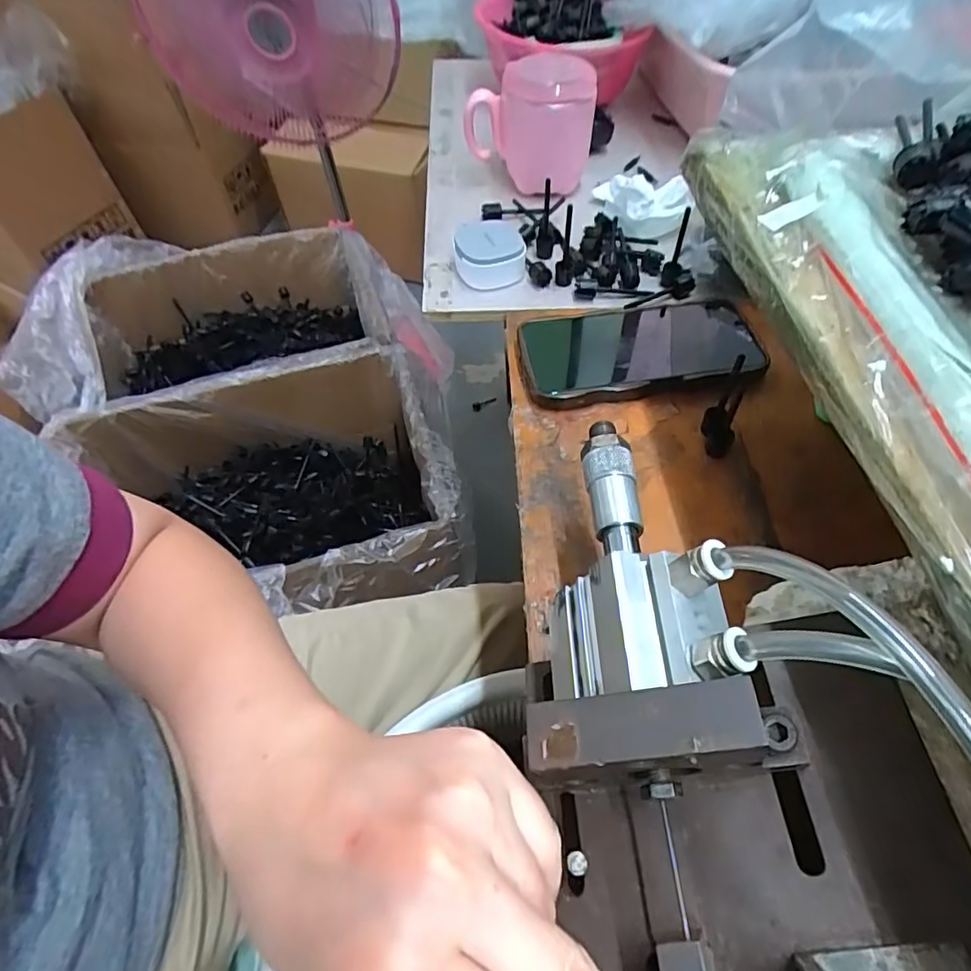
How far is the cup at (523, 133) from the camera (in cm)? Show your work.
Opposite edges: (528, 55), (528, 196)
Actual size ≈ 12.4 cm
Apparent size = 196 - 55 = 141 px
Focal length ≈ 560 px
Depth = focal length × actual size / apparent size = 560 × 12.4 / 141 = 49.2 cm
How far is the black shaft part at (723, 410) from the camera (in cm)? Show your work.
Opposite edges: (740, 353), (718, 459)
Actual size ≈ 6.7 cm
Apparent size = √((740 - 718)² + (459 - 353)²) = 108 px
Depth = focal length × actual size / apparent size = 560 × 6.7 / 108 = 34.7 cm
